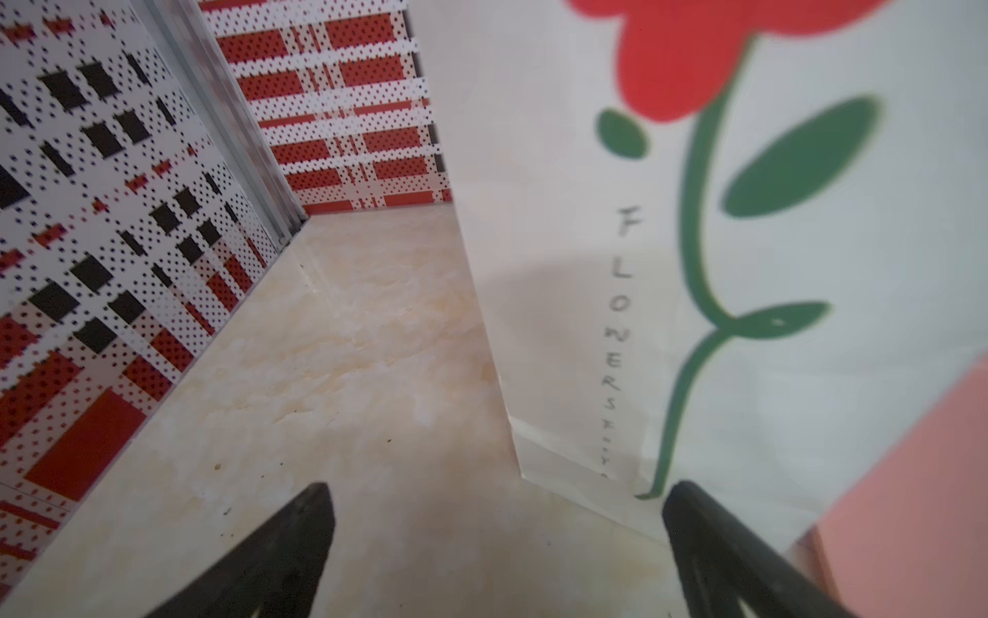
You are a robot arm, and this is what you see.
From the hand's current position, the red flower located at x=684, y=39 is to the right.
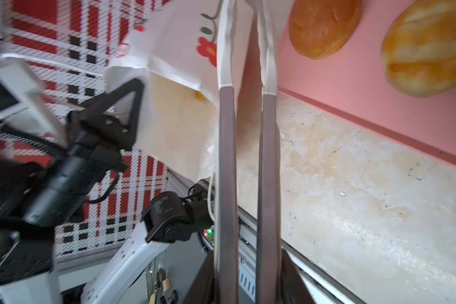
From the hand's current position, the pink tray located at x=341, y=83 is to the right.
